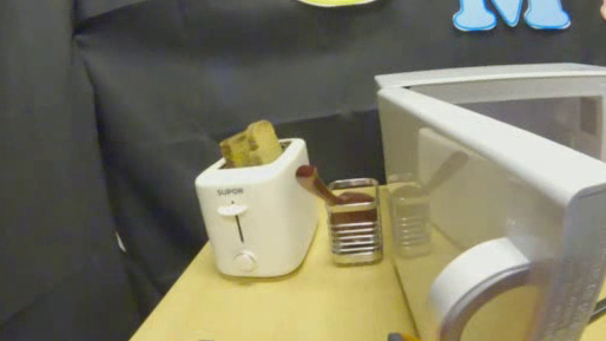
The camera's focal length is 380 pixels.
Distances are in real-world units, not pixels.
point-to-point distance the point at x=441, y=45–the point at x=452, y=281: 82.8cm
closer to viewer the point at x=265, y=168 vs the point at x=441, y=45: The point at x=265, y=168
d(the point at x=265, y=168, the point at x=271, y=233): 10.0cm
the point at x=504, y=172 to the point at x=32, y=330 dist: 86.3cm
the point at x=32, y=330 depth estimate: 56.7cm
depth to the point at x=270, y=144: 58.4cm
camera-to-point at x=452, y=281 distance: 14.1cm
